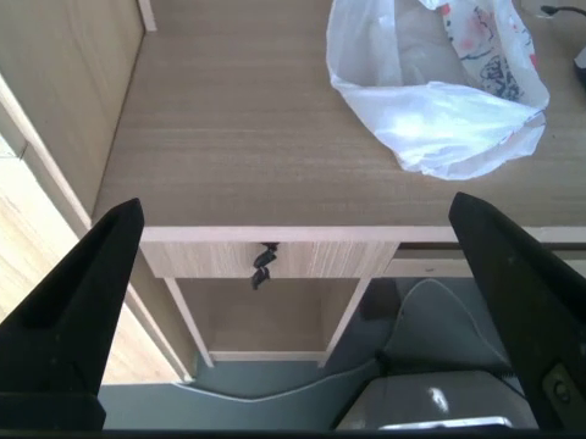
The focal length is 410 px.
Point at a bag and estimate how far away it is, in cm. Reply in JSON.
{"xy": [430, 59], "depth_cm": 50.8}
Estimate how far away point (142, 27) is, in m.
0.532
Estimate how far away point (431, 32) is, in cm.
52.7
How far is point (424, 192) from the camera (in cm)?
40.1
